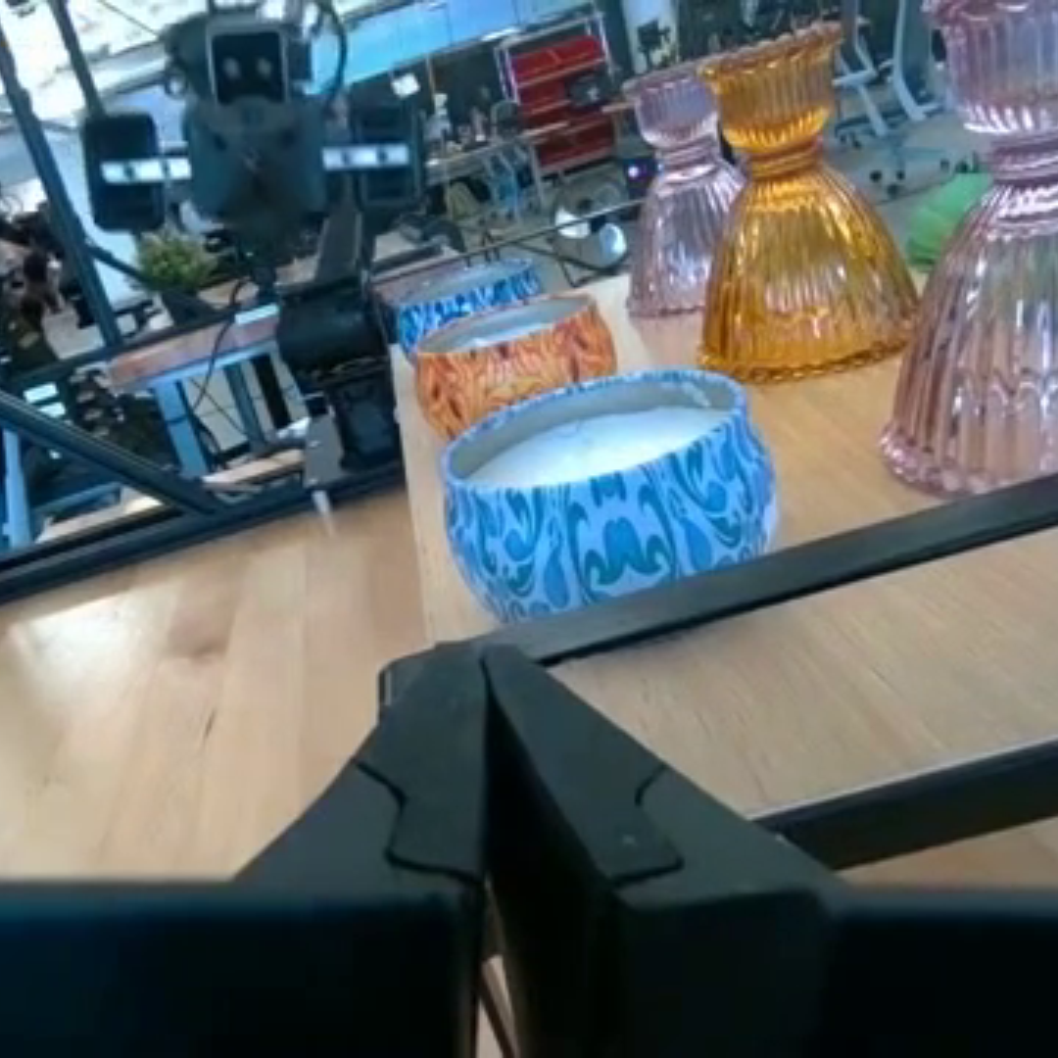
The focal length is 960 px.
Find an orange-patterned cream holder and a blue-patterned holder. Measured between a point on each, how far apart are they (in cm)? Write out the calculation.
Orange-patterned cream holder: at (533, 348), depth ≈ 27.2 cm
Blue-patterned holder: at (580, 542), depth ≈ 15.8 cm
Offset across the image ≈ 5.4 cm
Depth offset = 27.2 - 15.8 = 11.4 cm
Straight-line distance = sqrt(offset across the image^2 + depth offset^2) = sqrt(5.4^2 + 11.4^2) = 12.6 cm
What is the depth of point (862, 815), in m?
0.127
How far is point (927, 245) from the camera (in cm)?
36.8
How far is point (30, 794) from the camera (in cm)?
48.4
